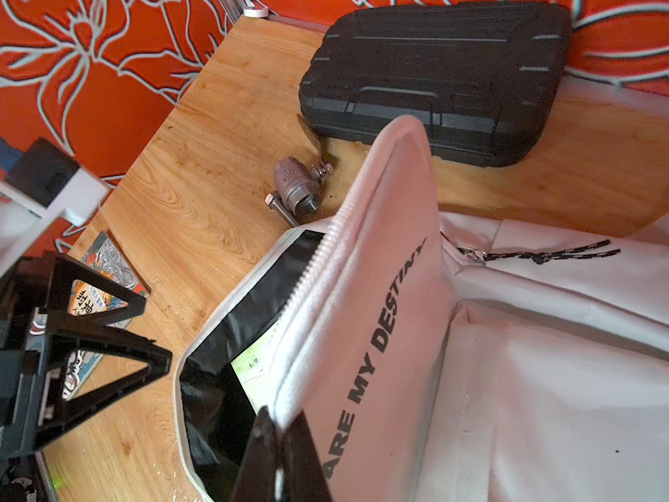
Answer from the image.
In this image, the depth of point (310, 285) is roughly 9.2cm.
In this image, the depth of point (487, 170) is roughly 35.7cm.
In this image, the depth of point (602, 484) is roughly 23.5cm.
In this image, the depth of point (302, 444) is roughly 7.7cm.
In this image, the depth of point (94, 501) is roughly 35.7cm.
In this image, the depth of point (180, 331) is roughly 39.9cm.
